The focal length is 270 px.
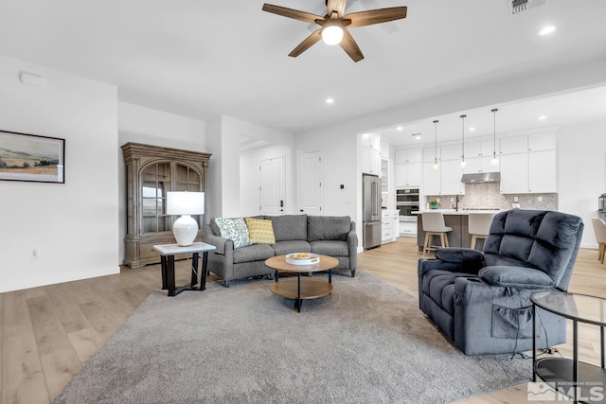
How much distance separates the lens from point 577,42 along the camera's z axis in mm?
2973

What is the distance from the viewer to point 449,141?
7730mm

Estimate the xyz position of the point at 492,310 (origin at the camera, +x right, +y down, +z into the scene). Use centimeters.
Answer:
(127, 73, 183)

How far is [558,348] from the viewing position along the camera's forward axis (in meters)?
1.99

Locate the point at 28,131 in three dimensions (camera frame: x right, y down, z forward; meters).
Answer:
(-3.44, -0.88, 3.43)

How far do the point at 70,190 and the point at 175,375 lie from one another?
11.0ft

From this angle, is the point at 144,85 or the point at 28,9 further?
the point at 144,85

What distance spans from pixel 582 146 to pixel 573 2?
5.44 metres

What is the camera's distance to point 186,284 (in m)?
3.57

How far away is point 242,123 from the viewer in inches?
230

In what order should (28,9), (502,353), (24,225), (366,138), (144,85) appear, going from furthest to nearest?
(366,138) > (144,85) > (24,225) > (28,9) > (502,353)

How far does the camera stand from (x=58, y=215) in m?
3.61

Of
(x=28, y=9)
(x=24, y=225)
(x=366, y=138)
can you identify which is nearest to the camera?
(x=28, y=9)

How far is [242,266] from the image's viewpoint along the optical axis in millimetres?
3578

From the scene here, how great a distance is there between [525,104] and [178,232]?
614 centimetres

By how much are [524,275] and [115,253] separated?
4850mm

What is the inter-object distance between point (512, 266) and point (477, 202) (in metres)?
6.40

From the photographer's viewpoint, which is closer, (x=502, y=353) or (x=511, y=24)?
(x=502, y=353)

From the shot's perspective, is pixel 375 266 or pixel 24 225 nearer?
pixel 24 225

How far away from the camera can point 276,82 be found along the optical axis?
401 centimetres

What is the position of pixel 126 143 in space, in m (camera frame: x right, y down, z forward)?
(-2.96, -0.98, 4.59)

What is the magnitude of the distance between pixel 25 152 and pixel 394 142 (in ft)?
25.3

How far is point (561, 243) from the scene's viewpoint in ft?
5.96
